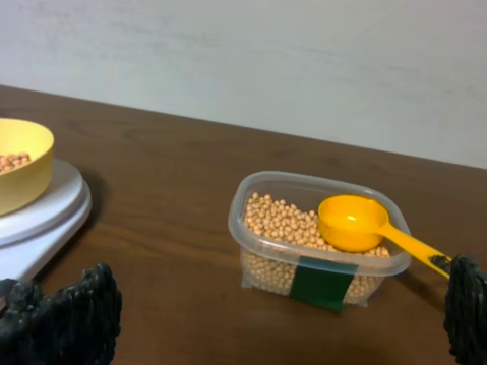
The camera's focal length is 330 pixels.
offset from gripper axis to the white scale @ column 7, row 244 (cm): left: 23; down: 9
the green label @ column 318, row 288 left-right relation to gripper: right
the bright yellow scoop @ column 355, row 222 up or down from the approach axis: down
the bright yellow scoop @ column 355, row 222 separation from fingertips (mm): 240
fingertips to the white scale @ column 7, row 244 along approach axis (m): 0.15
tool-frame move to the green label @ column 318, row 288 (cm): right: 3; down: 13; forward: 14
